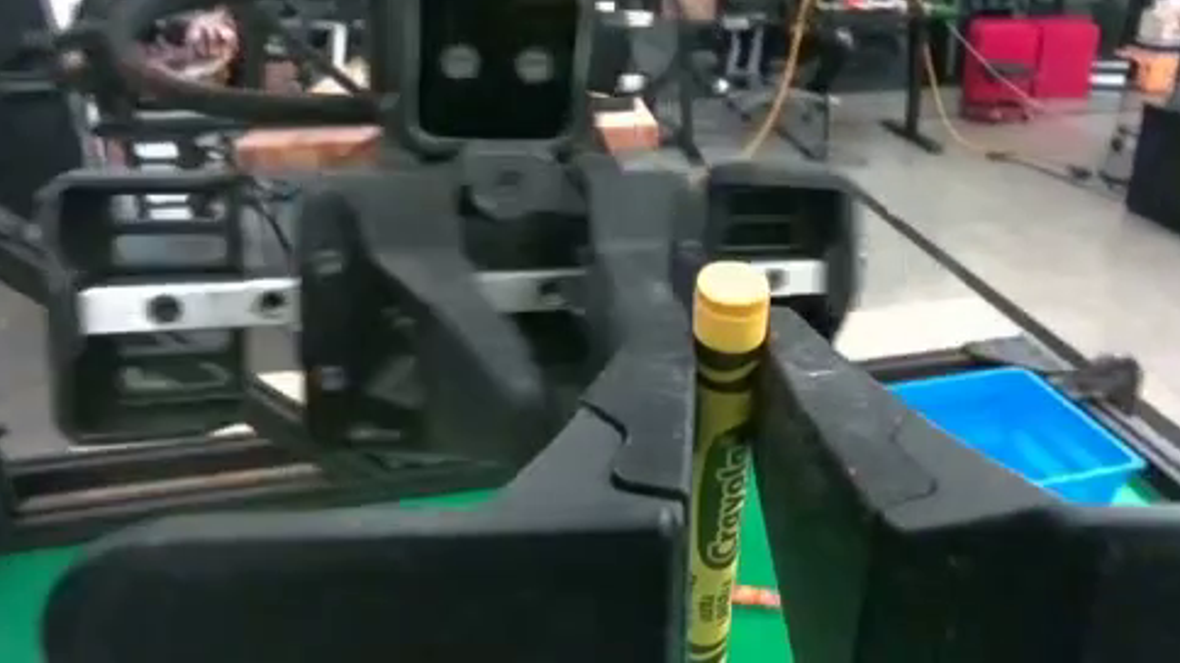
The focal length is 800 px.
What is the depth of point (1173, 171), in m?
3.20
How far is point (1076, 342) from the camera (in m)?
2.40
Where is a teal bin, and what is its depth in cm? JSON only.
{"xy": [995, 408], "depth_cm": 54.1}
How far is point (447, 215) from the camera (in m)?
0.17
